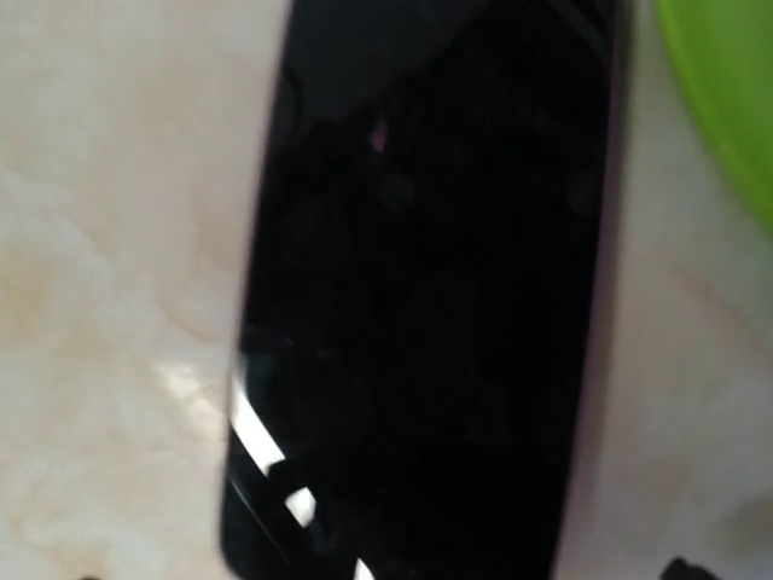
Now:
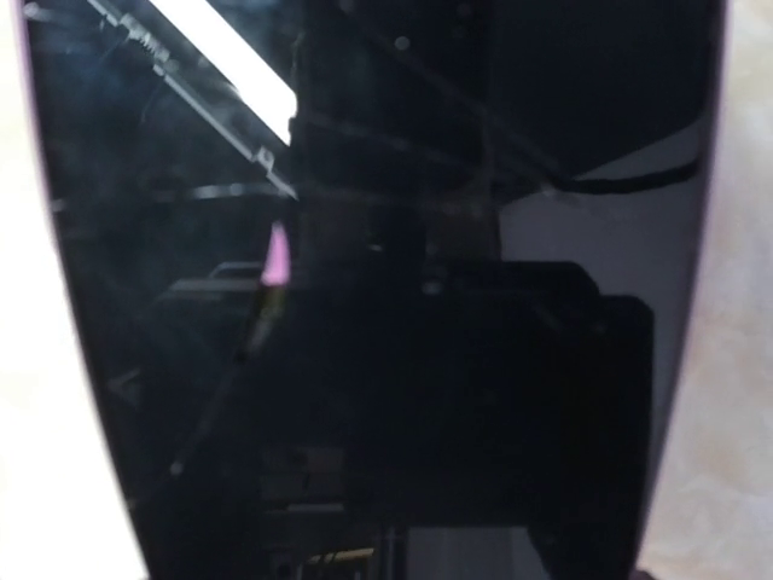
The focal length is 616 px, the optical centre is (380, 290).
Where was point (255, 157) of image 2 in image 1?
out of view
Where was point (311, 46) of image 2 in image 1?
out of view
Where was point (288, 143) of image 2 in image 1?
out of view
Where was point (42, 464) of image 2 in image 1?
out of view
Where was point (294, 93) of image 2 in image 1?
out of view
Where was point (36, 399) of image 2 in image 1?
out of view
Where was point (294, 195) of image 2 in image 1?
out of view
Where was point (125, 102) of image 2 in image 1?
out of view
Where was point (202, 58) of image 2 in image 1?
out of view
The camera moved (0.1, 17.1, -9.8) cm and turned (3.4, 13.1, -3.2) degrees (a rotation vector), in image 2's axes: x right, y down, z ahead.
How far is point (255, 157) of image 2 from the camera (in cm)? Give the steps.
Match in image 1: out of view, so can't triangulate
Depth ≈ 21.0 cm
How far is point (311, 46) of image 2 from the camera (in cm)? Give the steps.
Match in image 1: out of view, so can't triangulate
Depth ≈ 21.4 cm
